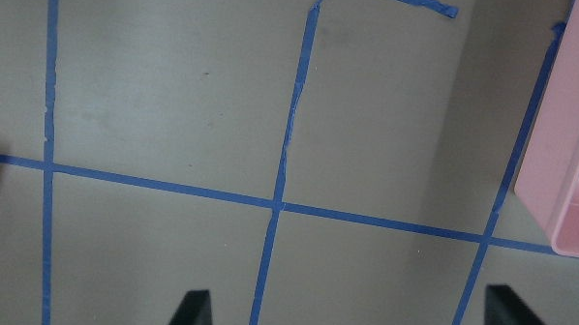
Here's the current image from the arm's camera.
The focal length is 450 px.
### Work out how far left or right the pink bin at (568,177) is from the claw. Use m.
right: 0.203 m

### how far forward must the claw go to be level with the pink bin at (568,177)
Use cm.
22.2 cm

